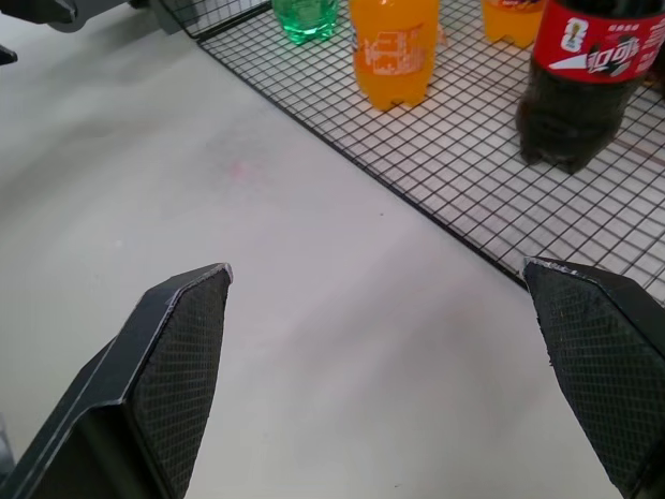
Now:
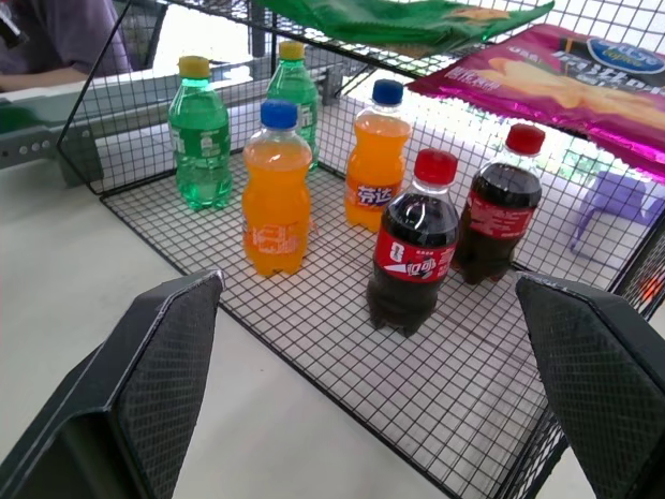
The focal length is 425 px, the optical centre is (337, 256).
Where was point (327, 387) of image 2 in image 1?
[464, 234]
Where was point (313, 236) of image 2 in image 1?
[441, 60]
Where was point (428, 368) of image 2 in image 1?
[602, 212]
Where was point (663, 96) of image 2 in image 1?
out of view
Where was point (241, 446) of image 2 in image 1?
[361, 295]
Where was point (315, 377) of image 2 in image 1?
[448, 221]
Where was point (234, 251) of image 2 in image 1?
[344, 85]
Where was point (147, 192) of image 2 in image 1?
[244, 30]
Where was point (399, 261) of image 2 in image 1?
[577, 50]
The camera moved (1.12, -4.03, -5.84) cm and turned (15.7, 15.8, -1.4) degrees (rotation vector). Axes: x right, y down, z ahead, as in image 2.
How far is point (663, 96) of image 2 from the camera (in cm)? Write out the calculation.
Same point in image 1: out of view, so can't triangulate
Depth by eye ~ 25.4 cm
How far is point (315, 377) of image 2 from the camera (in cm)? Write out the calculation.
Same point in image 1: (448, 221)
Lens distortion: small
Without the rotation = (448, 221) rotated by (-15.7, -15.8, 1.4) degrees = (328, 340)
Shift in y = 340 - 377 = -37 px
Pixels from centre = 340 - 256 = 84 px
Depth = (focal length * move down - pixels from centre * move ahead) / shift = (425 * (-4.03) - 84 * (-5.84)) / (-37) = (-1712.75 - (-490.56)) / (-37) = -1222.19 / (-37) = 33.0 cm
